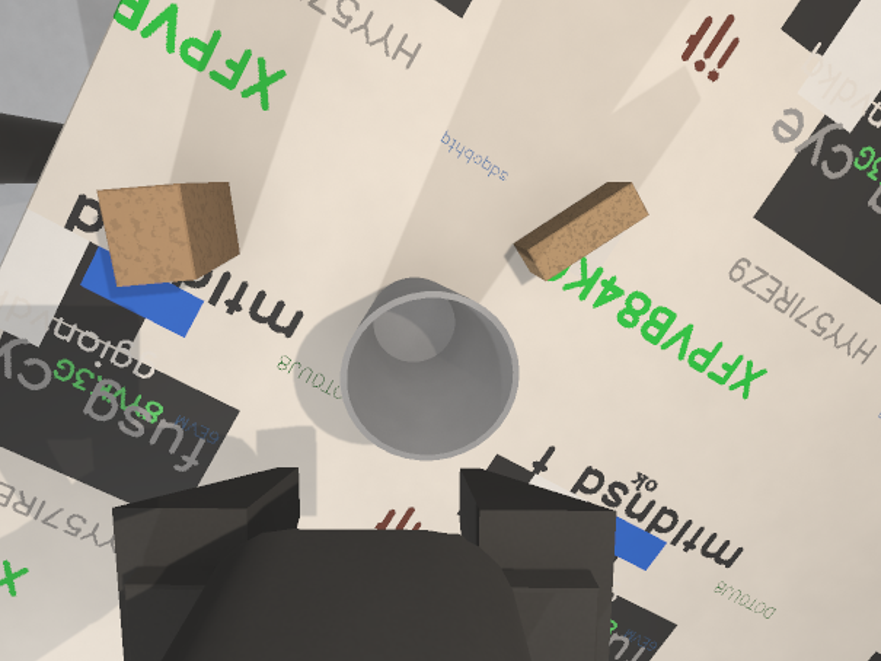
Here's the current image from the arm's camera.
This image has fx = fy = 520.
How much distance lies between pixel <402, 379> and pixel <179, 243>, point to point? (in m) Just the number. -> 0.15
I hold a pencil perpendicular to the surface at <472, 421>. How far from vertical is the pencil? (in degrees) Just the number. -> 83
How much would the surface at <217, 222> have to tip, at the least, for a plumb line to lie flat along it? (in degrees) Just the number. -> 0
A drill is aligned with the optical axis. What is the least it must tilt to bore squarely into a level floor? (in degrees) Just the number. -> 18
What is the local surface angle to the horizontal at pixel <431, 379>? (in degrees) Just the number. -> 82
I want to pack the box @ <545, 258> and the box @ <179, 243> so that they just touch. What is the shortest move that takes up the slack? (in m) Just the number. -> 0.17
